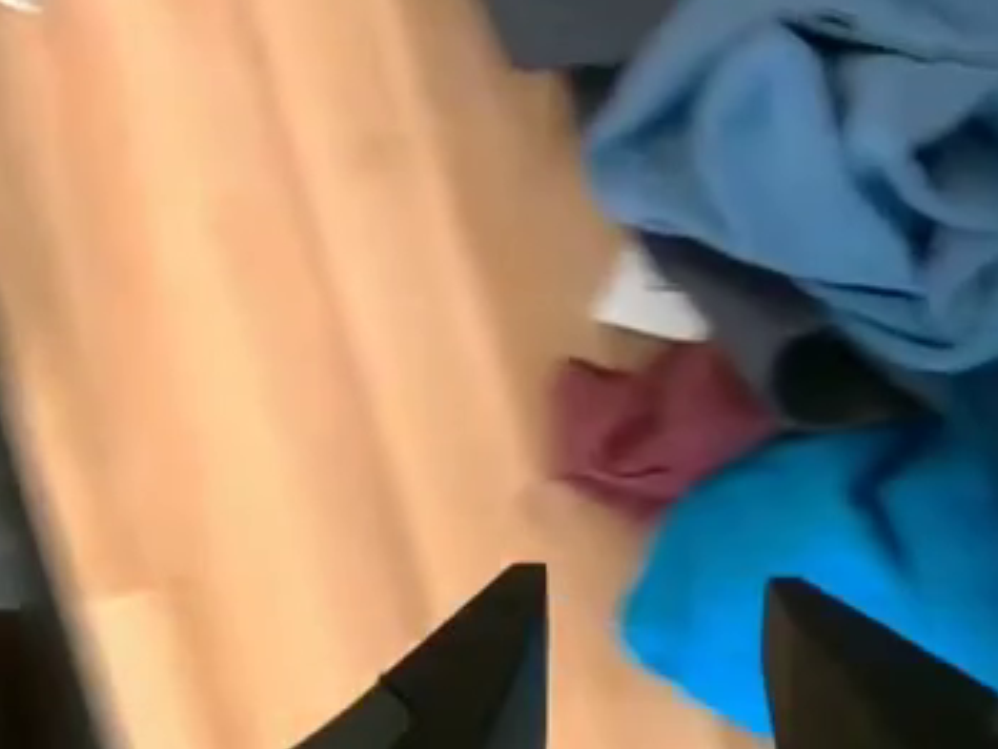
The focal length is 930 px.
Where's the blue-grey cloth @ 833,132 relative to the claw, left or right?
right
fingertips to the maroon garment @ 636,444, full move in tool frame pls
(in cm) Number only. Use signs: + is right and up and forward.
1.0, -4.9, 19.1
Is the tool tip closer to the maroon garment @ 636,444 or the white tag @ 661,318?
maroon garment
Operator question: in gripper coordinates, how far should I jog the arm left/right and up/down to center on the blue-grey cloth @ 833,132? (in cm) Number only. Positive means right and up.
4.9, 5.0
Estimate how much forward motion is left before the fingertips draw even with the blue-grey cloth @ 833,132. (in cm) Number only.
12.9
